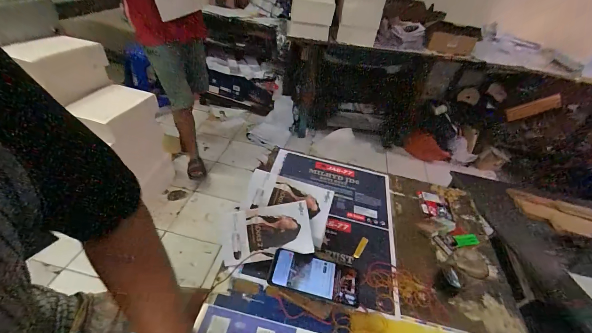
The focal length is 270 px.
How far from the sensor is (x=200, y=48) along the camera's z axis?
2025mm

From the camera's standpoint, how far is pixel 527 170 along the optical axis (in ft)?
7.00

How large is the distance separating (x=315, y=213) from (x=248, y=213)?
5.36 inches

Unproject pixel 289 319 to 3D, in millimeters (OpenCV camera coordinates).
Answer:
(-12, 268, 473)

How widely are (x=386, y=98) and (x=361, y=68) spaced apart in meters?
0.37

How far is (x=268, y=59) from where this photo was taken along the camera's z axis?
2107 mm

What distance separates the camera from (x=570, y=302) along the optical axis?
574 millimetres

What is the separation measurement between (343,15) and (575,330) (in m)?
1.65

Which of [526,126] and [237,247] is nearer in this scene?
[237,247]

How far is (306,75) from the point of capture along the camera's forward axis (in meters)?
2.10

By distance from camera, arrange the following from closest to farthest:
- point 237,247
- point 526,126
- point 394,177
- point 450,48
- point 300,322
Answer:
point 300,322, point 237,247, point 394,177, point 450,48, point 526,126

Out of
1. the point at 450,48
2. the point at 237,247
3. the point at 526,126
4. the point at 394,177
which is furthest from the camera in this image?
the point at 526,126

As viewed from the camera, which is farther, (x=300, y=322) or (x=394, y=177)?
(x=394, y=177)

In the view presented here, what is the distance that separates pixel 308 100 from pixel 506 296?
1884 millimetres

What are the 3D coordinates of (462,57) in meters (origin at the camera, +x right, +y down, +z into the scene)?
(1.022, -0.672, 1.658)

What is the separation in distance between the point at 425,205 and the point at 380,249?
0.704 feet

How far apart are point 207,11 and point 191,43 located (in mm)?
277

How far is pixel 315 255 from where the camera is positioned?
1.711 ft

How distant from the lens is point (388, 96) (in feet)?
6.95

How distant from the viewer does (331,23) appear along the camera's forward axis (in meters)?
1.58

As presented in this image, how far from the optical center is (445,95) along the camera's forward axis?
1.98 meters

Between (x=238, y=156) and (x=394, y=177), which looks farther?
(x=238, y=156)

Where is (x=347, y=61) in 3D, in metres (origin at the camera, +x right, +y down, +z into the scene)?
(0.363, -0.741, 1.903)
